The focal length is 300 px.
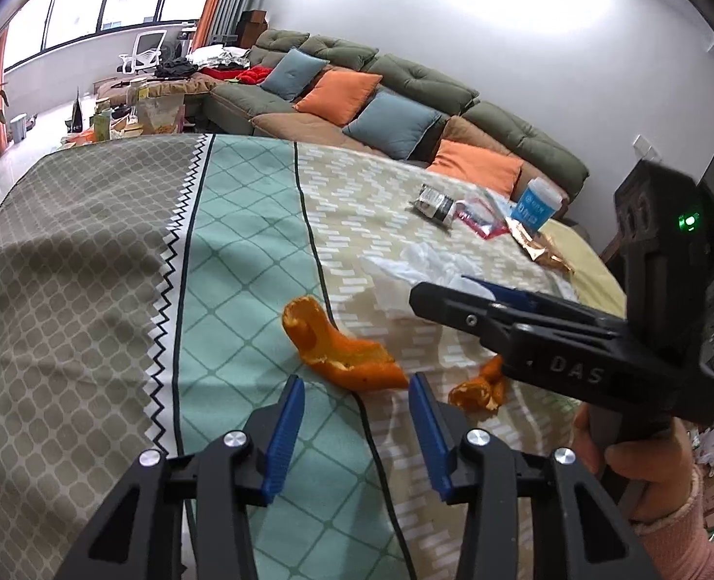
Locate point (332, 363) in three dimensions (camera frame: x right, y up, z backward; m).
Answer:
(-0.011, -0.032, -0.130)

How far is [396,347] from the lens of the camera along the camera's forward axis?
160mm

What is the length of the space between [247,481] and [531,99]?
5.800 ft

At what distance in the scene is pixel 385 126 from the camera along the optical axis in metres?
1.28

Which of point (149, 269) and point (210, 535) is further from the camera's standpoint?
point (149, 269)

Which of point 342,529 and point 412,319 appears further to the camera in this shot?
point 412,319

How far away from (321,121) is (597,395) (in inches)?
64.33

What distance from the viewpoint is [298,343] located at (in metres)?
0.13

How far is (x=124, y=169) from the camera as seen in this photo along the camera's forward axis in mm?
173

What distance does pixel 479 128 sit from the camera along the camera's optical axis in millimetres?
1211

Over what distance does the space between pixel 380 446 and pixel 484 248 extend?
225mm

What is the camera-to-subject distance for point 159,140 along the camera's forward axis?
20.4cm

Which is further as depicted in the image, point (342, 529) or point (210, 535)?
point (342, 529)

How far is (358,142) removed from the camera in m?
1.31

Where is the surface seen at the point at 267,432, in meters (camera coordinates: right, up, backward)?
(-0.027, -0.042, -0.079)

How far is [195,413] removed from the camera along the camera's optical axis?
100 millimetres

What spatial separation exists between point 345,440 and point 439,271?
4.73 inches

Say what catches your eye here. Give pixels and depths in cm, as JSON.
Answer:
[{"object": "curved orange peel", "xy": [338, 346], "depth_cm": 13.4}, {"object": "patterned tablecloth", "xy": [115, 283], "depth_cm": 11.8}, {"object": "tissue", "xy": [421, 268], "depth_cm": 18.7}]
